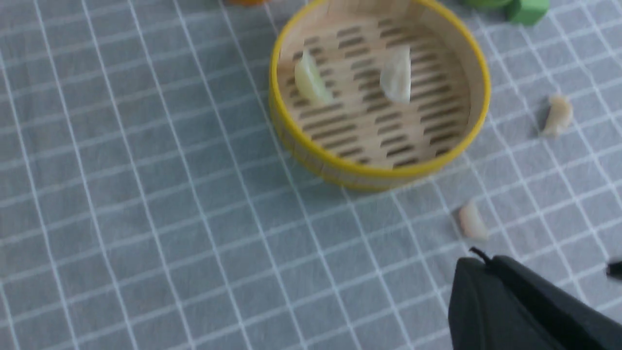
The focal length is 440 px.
Operator: What is the Euclidean distance between pixel (529, 251) and the whitish dumpling located at (396, 75)?
Robot: 9.4 in
Operator: How much distance separates the camera from the whitish dumpling located at (396, 75)?
Robot: Roughly 17.8 in.
Operator: Give me the depth of the greenish dumpling located at (311, 82).
Robot: Its depth is about 17.4 in.
Operator: Please tell me whether pixel (468, 23) or pixel (397, 264) is farther from the camera.
Robot: Pixel (468, 23) is deeper.
Operator: If you measured from the camera, would pixel (5, 142) or pixel (492, 62) be closer?
Robot: Closer: pixel (5, 142)
Operator: How much is the distance from the greenish dumpling located at (311, 82) to pixel (397, 264)?
Robot: It comes to 8.1 in.
